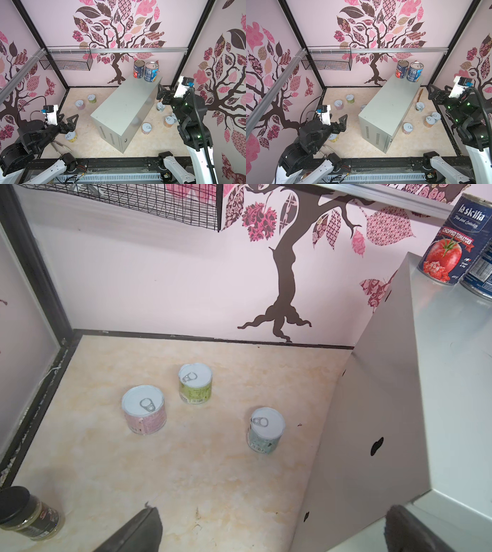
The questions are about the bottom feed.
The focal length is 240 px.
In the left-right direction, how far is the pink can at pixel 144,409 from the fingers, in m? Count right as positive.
-0.236
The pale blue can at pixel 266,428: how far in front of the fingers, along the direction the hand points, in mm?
341
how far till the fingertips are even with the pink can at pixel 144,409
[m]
0.330
